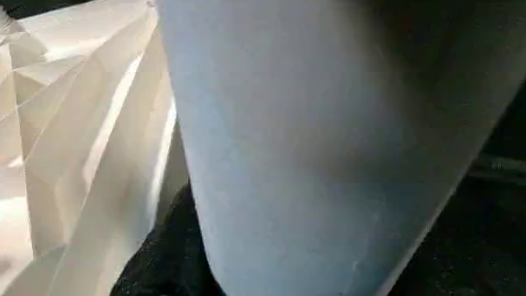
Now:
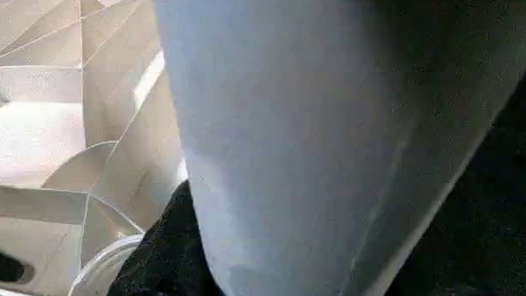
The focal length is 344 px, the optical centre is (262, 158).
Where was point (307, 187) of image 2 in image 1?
out of view
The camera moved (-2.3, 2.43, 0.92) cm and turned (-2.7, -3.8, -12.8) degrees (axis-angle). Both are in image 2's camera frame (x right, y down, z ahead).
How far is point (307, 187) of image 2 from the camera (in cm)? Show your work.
In image 1: out of view, so can't triangulate
Estimated depth ~ 5.0 cm
